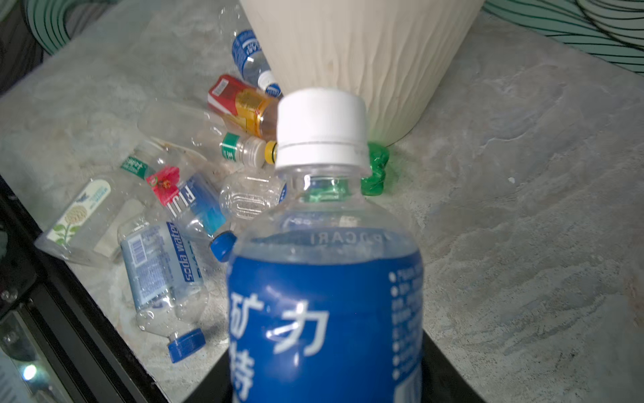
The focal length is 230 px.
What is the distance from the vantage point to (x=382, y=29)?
15.6cm

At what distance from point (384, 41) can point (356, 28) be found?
24 millimetres

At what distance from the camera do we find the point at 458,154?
32.0 centimetres

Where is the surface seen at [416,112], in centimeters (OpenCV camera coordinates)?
(10.6, -10.1, 28.3)

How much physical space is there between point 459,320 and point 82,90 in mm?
693

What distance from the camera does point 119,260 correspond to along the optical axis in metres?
0.312

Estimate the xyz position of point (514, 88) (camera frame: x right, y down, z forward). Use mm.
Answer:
(280, -157, 346)

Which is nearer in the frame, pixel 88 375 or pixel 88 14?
pixel 88 375

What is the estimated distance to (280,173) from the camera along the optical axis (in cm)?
7.9

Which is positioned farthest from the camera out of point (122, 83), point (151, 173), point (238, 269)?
point (122, 83)

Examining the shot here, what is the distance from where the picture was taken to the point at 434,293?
27.0cm

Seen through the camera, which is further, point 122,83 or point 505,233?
point 122,83

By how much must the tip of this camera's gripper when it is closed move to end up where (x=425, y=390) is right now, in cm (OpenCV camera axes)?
(2.8, 0.1, -2.9)

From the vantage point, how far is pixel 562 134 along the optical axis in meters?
0.318

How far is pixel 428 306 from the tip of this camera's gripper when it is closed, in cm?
21.8

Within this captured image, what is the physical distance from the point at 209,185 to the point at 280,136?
27.3 cm

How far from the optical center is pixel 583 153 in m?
0.307

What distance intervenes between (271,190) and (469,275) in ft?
0.904

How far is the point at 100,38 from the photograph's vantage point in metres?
0.450

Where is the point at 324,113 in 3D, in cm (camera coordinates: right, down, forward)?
(-0.2, -2.5, 7.2)

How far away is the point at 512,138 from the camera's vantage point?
32.1 centimetres

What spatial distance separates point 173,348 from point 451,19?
0.370 metres

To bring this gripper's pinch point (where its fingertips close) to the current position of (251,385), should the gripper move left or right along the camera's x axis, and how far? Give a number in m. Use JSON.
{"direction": "left", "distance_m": 0.018}

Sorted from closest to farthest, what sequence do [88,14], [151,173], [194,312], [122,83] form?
1. [194,312]
2. [151,173]
3. [122,83]
4. [88,14]

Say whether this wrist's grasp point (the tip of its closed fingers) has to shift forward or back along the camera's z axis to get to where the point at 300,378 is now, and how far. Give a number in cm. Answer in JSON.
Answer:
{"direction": "back", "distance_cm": 4.4}

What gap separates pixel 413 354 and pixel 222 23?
0.566 meters

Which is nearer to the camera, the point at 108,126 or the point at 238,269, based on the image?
the point at 238,269
